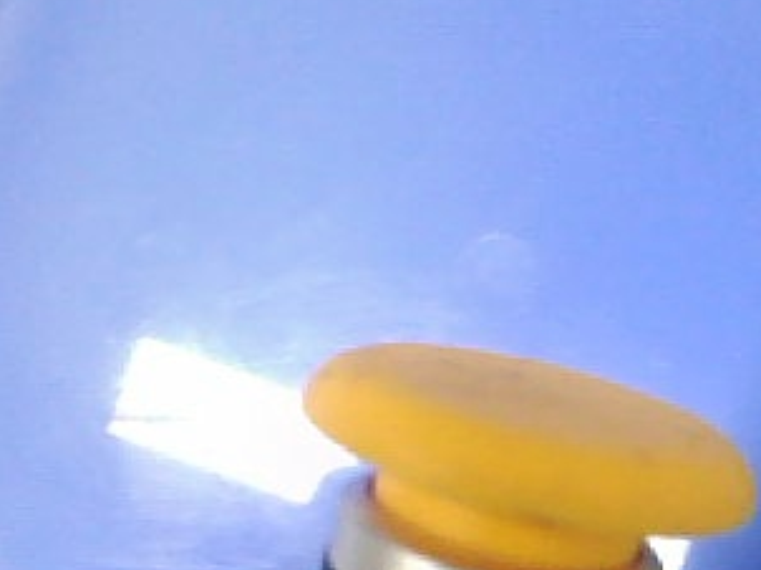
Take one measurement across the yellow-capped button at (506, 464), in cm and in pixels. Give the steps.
Actual size ≈ 4.2 cm
Endpoints: (310, 416), (740, 523)
Apparent size = √((740 − 310)² + (523 − 416)²) = 443 px
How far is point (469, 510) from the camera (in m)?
0.109
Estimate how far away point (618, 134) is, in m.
0.234
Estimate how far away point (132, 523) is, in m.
0.236
